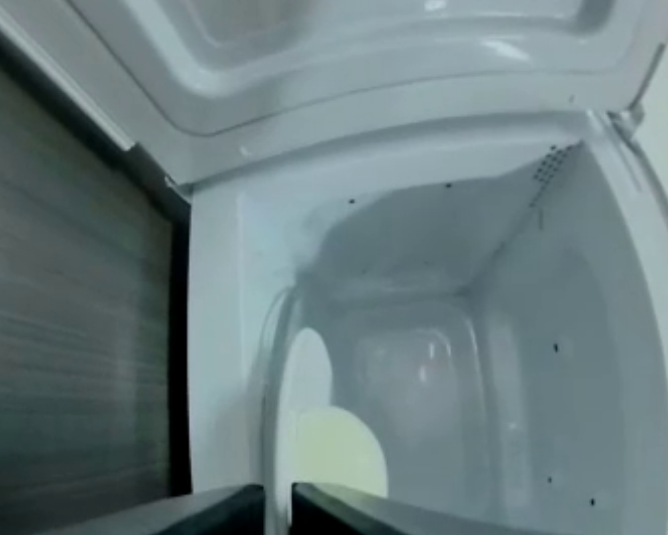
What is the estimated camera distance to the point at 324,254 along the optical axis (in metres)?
0.252

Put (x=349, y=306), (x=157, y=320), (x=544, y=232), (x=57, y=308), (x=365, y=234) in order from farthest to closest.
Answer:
(x=349, y=306) > (x=365, y=234) > (x=544, y=232) > (x=157, y=320) > (x=57, y=308)

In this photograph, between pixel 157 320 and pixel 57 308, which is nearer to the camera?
pixel 57 308

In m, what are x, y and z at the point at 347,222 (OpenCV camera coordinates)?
(0.009, -0.032, 0.220)

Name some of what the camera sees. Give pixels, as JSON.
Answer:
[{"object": "dish", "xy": [286, 417]}]

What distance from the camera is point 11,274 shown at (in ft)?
0.208

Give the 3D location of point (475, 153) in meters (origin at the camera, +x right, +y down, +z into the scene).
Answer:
(0.072, -0.060, 0.155)

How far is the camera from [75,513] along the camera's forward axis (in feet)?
0.183

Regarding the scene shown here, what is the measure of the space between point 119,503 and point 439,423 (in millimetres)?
329

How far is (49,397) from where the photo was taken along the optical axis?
6.5 centimetres

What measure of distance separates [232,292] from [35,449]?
0.327 ft

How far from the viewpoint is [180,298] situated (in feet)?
0.494

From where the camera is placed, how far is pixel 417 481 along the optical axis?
294 millimetres

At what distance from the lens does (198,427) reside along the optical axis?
106mm

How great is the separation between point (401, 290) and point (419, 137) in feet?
0.707

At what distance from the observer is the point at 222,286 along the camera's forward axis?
134mm

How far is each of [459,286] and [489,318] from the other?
49 millimetres

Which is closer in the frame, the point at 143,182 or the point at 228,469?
the point at 228,469
